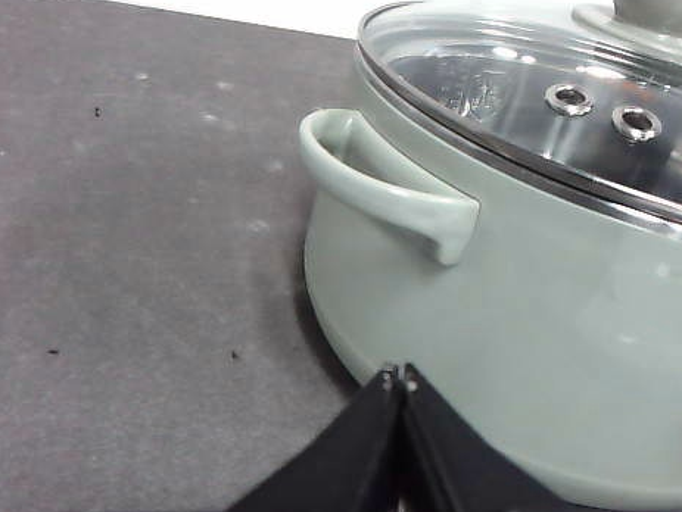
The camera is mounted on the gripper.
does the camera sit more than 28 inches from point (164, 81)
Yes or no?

No.

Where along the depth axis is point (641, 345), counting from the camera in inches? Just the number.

7.9

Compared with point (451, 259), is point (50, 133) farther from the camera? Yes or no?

Yes.

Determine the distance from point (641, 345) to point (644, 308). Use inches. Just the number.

0.5

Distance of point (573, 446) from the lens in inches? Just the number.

8.9

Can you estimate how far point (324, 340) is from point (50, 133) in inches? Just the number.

9.7

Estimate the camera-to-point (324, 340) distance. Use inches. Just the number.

12.8

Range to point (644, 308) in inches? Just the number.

7.7

